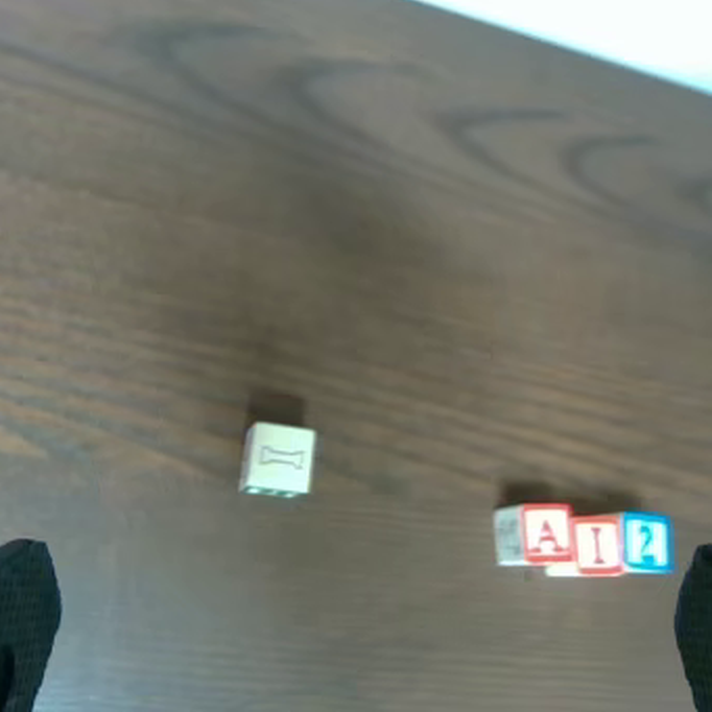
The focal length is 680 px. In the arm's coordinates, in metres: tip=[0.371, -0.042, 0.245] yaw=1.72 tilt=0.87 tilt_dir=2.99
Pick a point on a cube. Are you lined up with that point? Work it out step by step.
Cube: at (280, 443)
Spot straight below the gripper: (186, 585)
Error right in the picture ≈ 0.035 m
Error up in the picture ≈ 0.065 m
Picture right, in the arm's axes = (cos(yaw), sin(yaw)) = (cos(1.72), sin(1.72)) = (-0.149, 0.989)
Picture up, in the arm's axes = (-sin(yaw), cos(yaw)) = (-0.989, -0.149)
Move = error right * picture right + error up * picture up = 0.035 * (-0.149, 0.989) + 0.065 * (-0.989, -0.149) = (-0.069, 0.025) m
New position = tip + move = (0.371, -0.042) + (-0.069, 0.025) = (0.302, -0.017) m
Distance to move = sqrt((-0.069)^2 + 0.025^2) = 0.073 m
Lined up (within 0.02 m)? 0.073 >= 0.02, so no
